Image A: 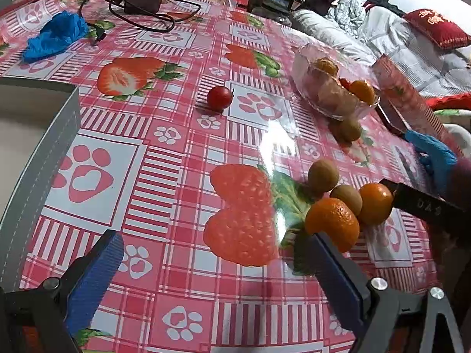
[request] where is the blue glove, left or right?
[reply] left
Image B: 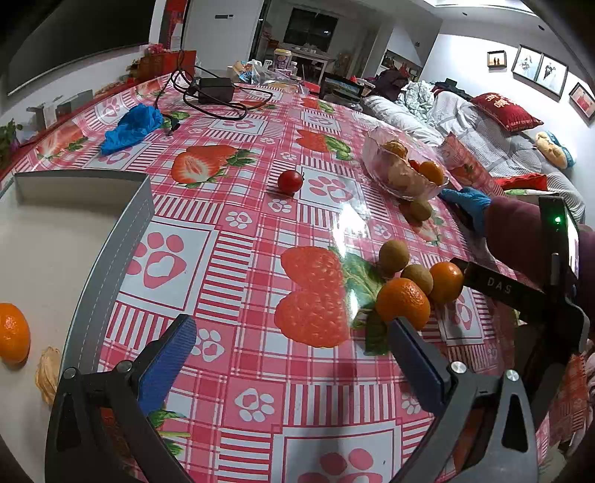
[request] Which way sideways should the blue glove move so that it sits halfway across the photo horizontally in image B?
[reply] left
